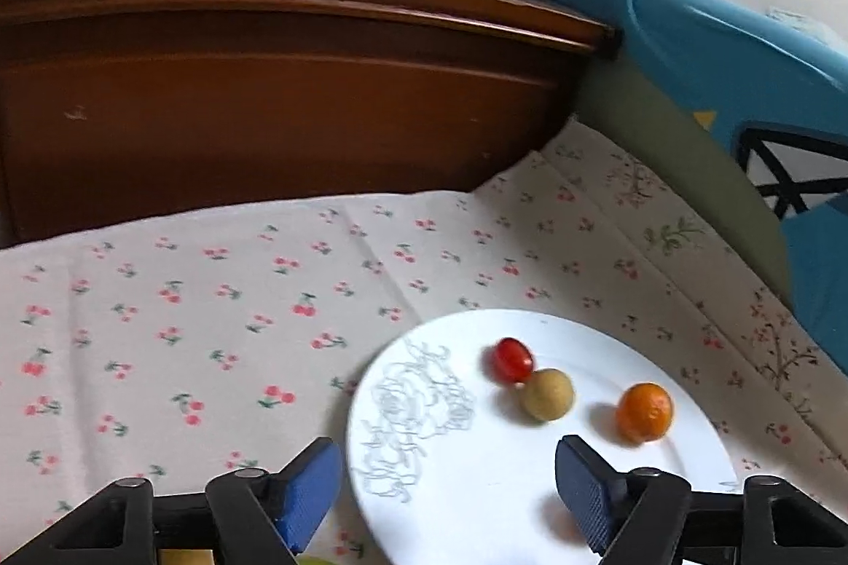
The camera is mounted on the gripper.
gripper aperture needed for the red cherry tomato at (513, 358)? [mm] Around 24 millimetres
Which has the larger depth value, the white plate at (484, 526) or the brown round fruit at (549, 394)? The brown round fruit
Could you figure out which of the dark wooden headboard at (275, 105) and the blue cushion at (813, 141) is farther away? The dark wooden headboard
From where this photo was taken, how far away is the orange at (645, 412)? [mm] Around 265 millimetres
